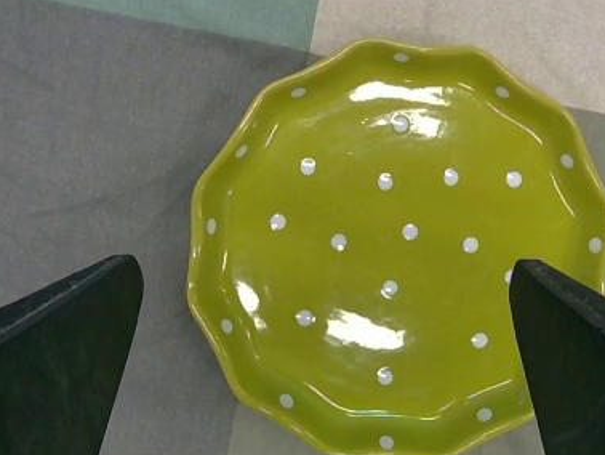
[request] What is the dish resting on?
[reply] The dish is on a cloth with grey, beige and teal patches.
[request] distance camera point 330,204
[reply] about 28.8 cm
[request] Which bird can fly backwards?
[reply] The hummingbird
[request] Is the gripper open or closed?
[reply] Open
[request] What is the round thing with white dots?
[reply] A green plate
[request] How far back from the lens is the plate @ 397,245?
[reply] about 29.1 cm
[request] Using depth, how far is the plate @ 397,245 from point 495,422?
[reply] about 9.5 cm
